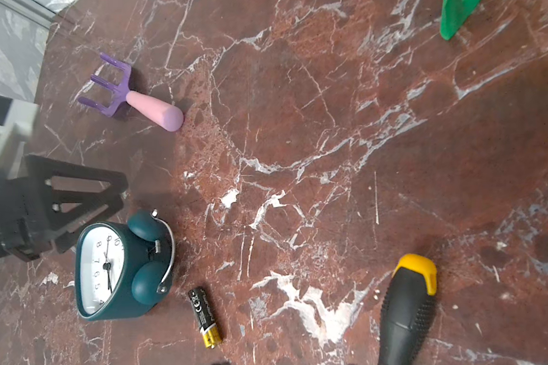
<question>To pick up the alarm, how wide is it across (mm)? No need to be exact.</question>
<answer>100 millimeters</answer>
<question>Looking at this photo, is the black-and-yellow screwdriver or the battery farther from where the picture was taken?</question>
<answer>The battery</answer>
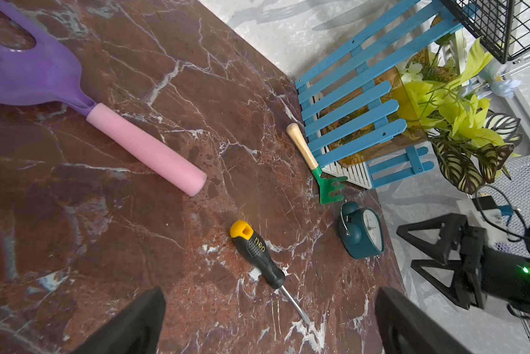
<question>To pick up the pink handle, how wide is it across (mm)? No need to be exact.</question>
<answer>21 millimeters</answer>
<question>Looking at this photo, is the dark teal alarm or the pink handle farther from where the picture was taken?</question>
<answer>The dark teal alarm</answer>
